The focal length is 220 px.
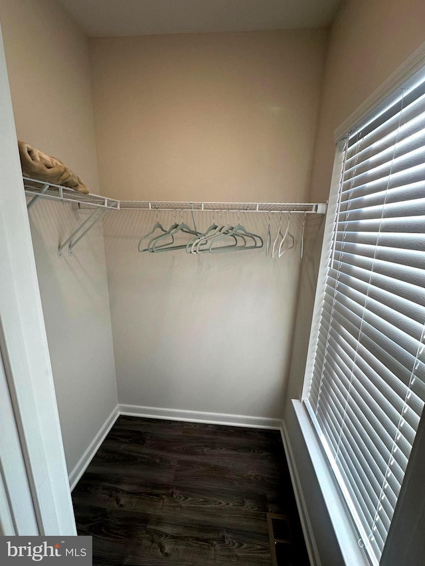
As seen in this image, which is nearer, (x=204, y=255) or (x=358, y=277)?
(x=358, y=277)

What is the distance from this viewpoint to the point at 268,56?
134 cm

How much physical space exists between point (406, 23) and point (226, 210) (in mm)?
919

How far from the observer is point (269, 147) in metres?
1.45

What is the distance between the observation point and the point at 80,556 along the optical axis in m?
0.73

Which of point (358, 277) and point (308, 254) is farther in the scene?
point (308, 254)

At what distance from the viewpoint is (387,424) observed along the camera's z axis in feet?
2.29

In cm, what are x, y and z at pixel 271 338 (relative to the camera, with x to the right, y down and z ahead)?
(46, 43, 175)

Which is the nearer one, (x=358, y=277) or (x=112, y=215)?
(x=358, y=277)

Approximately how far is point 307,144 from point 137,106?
3.69ft

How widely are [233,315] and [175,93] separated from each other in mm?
1539

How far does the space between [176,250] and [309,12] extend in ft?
4.95

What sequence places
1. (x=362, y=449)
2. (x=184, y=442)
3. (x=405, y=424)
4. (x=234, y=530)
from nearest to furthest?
(x=405, y=424) < (x=362, y=449) < (x=234, y=530) < (x=184, y=442)

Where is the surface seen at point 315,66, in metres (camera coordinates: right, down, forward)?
(0.61, -1.28, 1.32)

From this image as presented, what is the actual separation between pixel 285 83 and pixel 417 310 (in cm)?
149

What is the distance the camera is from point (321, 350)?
1.24m

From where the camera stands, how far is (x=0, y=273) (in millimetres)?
467

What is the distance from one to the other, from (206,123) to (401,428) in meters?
1.76

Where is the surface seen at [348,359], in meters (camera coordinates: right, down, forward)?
(0.58, 0.33, 0.95)

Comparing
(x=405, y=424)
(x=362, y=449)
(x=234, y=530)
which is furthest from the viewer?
(x=234, y=530)

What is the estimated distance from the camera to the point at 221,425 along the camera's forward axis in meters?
1.92

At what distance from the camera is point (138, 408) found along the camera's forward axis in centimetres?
200

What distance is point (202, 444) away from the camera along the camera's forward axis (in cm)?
175
